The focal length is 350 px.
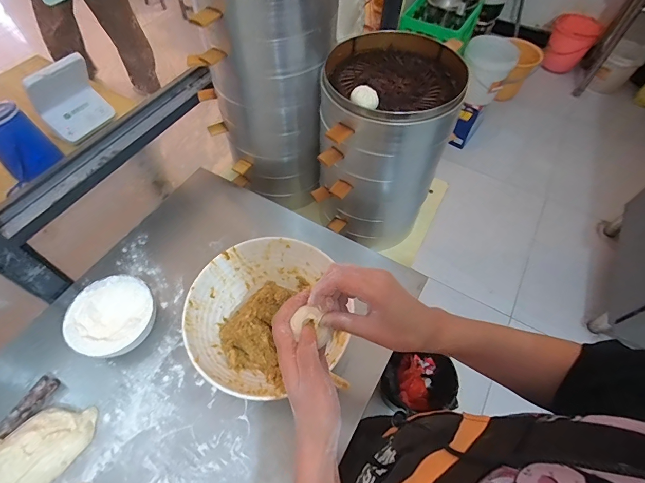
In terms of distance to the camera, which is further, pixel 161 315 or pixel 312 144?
pixel 312 144

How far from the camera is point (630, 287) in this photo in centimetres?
128.2

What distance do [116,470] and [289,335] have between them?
0.422 m

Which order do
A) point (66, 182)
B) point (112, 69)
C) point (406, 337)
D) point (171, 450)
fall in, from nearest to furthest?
point (406, 337)
point (171, 450)
point (66, 182)
point (112, 69)

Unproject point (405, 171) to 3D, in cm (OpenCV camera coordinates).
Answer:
(16.3, -13.8, 69.2)

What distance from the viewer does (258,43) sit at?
610 mm

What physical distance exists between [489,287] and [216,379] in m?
1.427

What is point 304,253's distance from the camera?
0.629 m

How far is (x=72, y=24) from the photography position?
1.950 metres

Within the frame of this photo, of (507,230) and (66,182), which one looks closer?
(66,182)

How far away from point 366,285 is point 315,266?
12.86 inches

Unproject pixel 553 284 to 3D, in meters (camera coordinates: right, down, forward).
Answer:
(1.110, 0.206, 1.699)

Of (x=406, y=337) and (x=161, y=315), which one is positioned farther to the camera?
(x=161, y=315)

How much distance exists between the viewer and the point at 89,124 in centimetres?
69.1

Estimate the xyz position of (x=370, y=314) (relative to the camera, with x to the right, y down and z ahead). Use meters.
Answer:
(0.043, 0.066, 0.315)

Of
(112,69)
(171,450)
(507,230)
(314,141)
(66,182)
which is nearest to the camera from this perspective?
(171,450)

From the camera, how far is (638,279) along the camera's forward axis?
124.5 cm

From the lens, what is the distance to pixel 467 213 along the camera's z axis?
1843 millimetres

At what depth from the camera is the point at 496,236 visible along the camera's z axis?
1789mm

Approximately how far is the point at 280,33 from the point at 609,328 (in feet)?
5.241

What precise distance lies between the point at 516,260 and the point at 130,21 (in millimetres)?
2400

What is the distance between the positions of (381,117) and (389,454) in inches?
19.40

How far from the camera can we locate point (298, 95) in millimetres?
697
